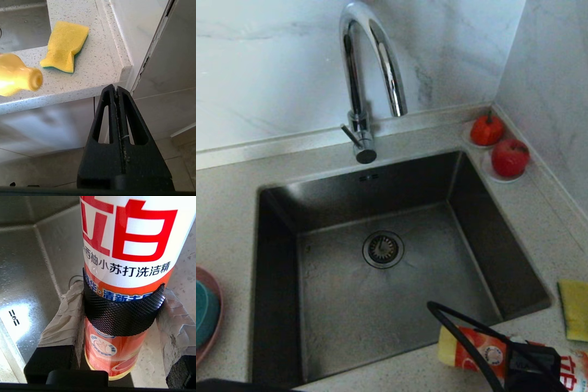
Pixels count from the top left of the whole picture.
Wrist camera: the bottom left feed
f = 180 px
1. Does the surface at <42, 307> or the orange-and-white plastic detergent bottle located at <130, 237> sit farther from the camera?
the surface at <42, 307>
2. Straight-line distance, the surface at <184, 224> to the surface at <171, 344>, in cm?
6 cm
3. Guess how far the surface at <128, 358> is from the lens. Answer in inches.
5 in
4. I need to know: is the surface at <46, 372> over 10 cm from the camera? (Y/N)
N
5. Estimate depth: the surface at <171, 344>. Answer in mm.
93 mm
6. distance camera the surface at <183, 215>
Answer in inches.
3 in
